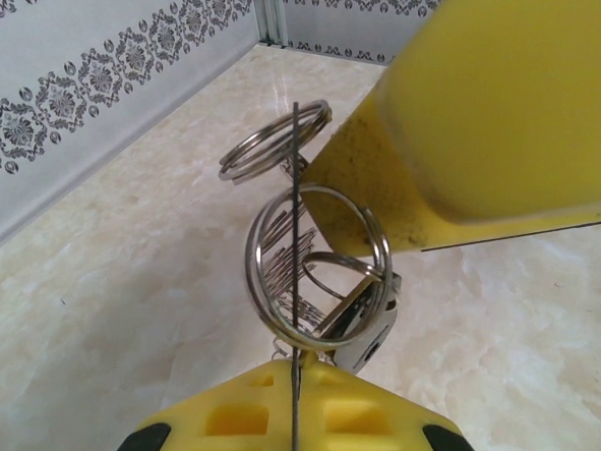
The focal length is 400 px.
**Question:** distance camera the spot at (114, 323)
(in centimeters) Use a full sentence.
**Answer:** The depth of the spot at (114, 323) is 33.6 cm.

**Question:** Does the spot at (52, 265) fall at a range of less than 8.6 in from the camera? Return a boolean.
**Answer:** False

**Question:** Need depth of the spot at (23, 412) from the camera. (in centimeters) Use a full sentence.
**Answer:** The spot at (23, 412) has a depth from the camera of 29.1 cm.

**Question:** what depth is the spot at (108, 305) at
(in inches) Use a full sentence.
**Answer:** The estimated depth of the spot at (108, 305) from the camera is 13.7 in.

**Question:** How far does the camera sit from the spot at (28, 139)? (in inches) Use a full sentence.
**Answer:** The depth of the spot at (28, 139) is 17.5 in.

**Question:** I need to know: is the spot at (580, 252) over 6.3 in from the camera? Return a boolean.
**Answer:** True

